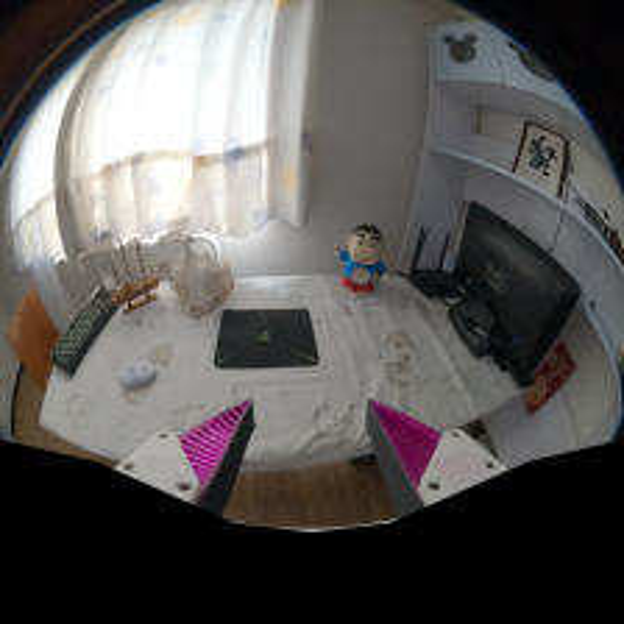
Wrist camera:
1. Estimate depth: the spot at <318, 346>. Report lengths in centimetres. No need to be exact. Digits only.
61
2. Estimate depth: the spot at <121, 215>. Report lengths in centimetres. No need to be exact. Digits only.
68
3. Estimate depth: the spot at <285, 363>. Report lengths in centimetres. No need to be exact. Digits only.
56
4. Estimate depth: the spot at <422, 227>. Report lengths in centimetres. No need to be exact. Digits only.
77
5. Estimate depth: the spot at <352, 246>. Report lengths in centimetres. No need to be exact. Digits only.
71
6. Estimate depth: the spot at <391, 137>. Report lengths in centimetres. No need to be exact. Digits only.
74
